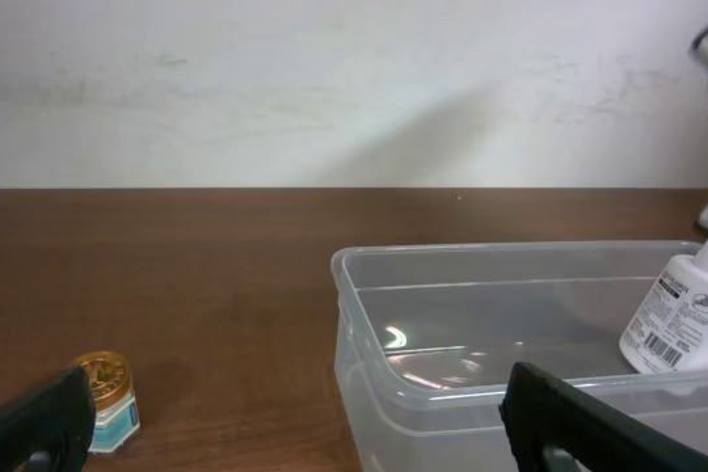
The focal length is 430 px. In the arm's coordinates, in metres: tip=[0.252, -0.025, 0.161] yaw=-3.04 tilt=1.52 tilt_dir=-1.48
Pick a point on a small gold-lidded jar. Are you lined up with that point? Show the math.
Small gold-lidded jar: pixel (105, 365)
Spot straight below the gripper: below the picture
Offset right in the picture ~ -0.106 m
Offset up in the picture ~ 0.114 m
Picture right, in the arm's axes = (cos(yaw), sin(yaw)) = (cos(-3.04), sin(-3.04)) = (-0.995, -0.101)
Picture up, in the arm's axes = (-sin(yaw), cos(yaw)) = (0.101, -0.995)
Move = offset right * picture right + offset up * picture up = -0.106 * (-0.995, -0.101) + 0.114 * (0.101, -0.995) = (0.117, -0.103) m
New position = tip + move = (0.252, -0.025) + (0.117, -0.103) = (0.369, -0.128) m
Length of the move = sqrt(0.117**2 + (-0.103)**2) = 0.156 m
Lined up (within 0.02 m)? 0.156 >= 0.02, so no
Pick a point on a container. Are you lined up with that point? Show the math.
Container: pixel (456, 310)
Spot straight below the gripper: below the picture
Offset right in the picture ~ 0.132 m
Offset up in the picture ~ 0.197 m
Picture right, in the arm's axes = (cos(yaw), sin(yaw)) = (cos(-3.04), sin(-3.04)) = (-0.995, -0.101)
Picture up, in the arm's axes = (-sin(yaw), cos(yaw)) = (0.101, -0.995)
Move = offset right * picture right + offset up * picture up = 0.132 * (-0.995, -0.101) + 0.197 * (0.101, -0.995) = (-0.111, -0.209) m
New position = tip + move = (0.252, -0.025) + (-0.111, -0.209) = (0.141, -0.234) m
Length of the move = sqrt((-0.111)**2 + (-0.209)**2) = 0.237 m
Lined up (within 0.02 m)? 0.237 >= 0.02, so no
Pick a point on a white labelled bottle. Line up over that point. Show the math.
White labelled bottle: pixel (670, 341)
Spot straight below the gripper: below the picture
Offset right in the picture ~ 0.292 m
Offset up in the picture ~ 0.175 m
Picture right, in the arm's axes = (cos(yaw), sin(yaw)) = (cos(-3.04), sin(-3.04)) = (-0.995, -0.101)
Picture up, in the arm's axes = (-sin(yaw), cos(yaw)) = (0.101, -0.995)
Move = offset right * picture right + offset up * picture up = 0.292 * (-0.995, -0.101) + 0.175 * (0.101, -0.995) = (-0.273, -0.204) m
New position = tip + move = (0.252, -0.025) + (-0.273, -0.204) = (-0.021, -0.229) m
Length of the move = sqrt((-0.273)**2 + (-0.204)**2) = 0.341 m
Lined up to begin with (within 0.02 m)? 0.341 >= 0.02, so no
